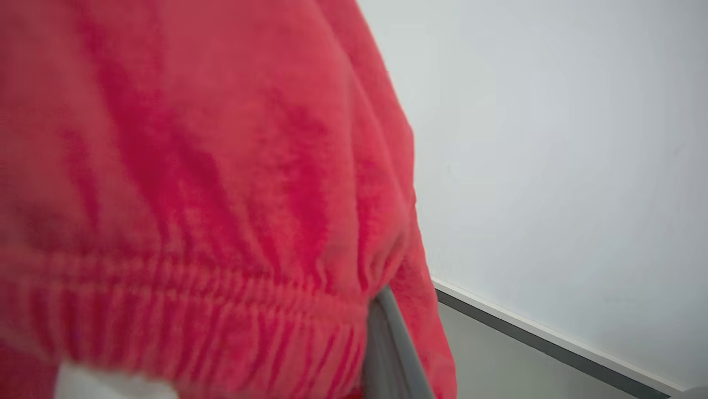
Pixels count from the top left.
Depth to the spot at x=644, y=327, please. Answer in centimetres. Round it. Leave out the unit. 47
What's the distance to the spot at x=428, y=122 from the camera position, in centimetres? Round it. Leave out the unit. 58
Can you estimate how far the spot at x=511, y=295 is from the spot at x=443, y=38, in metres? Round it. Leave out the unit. 0.56
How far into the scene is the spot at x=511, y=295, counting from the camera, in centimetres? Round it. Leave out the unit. 62
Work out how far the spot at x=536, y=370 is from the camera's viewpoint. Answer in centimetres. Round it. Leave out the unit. 56
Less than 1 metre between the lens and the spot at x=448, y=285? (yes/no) yes
